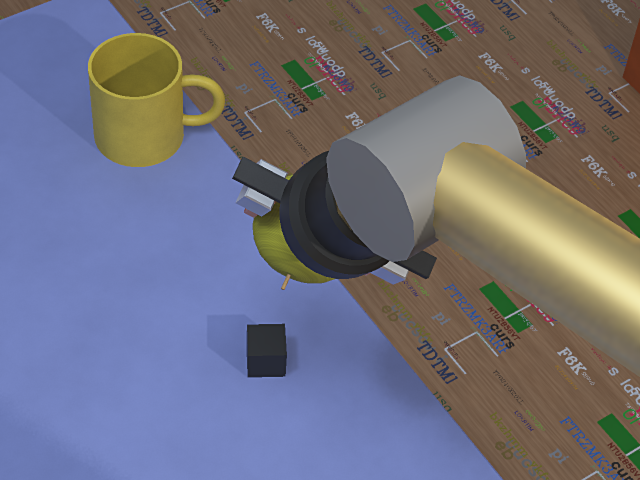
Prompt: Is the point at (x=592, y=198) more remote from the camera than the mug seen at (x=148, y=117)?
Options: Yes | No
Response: Yes

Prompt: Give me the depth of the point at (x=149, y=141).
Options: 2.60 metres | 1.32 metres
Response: 1.32 metres

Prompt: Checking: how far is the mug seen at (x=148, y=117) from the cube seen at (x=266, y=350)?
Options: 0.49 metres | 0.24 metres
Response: 0.24 metres

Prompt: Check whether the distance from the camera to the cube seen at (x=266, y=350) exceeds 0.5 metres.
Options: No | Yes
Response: Yes

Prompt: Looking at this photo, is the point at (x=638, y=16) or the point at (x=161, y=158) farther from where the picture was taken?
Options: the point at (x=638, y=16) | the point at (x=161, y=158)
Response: the point at (x=638, y=16)

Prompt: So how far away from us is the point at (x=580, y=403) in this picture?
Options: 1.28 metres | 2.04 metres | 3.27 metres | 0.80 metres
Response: 2.04 metres

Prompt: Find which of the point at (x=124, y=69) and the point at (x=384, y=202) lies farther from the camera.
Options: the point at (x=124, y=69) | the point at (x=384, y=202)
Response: the point at (x=124, y=69)

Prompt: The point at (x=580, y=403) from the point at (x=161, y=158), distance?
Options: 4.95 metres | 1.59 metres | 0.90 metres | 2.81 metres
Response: 0.90 metres

